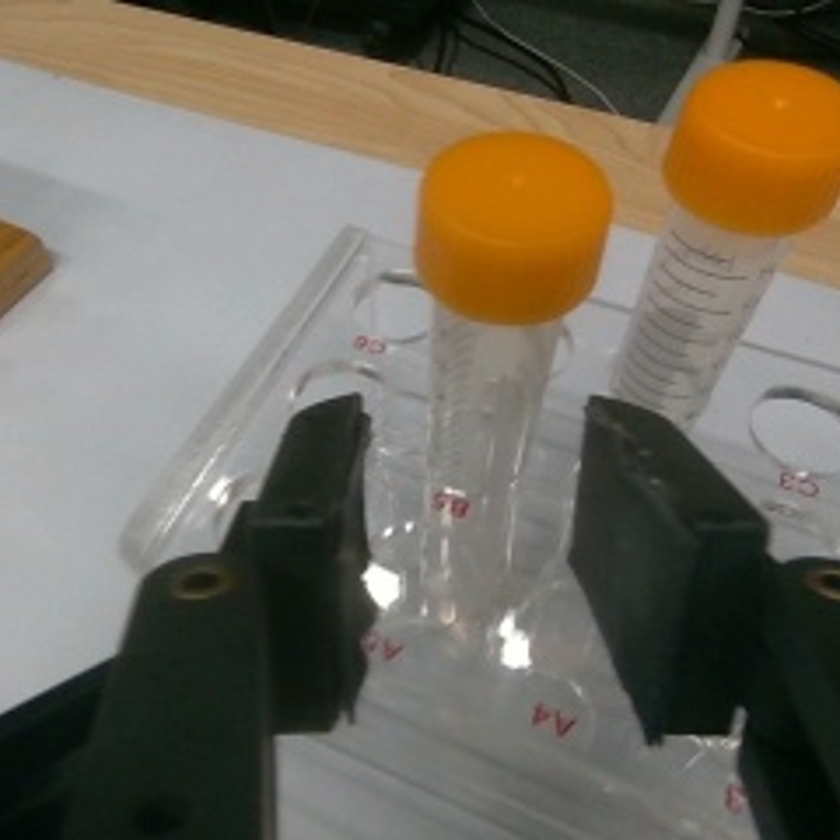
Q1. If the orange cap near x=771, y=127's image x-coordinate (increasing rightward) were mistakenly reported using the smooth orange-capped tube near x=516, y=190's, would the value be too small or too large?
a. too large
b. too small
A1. b.

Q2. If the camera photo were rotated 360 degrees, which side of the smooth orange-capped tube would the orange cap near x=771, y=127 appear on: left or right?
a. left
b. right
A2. b.

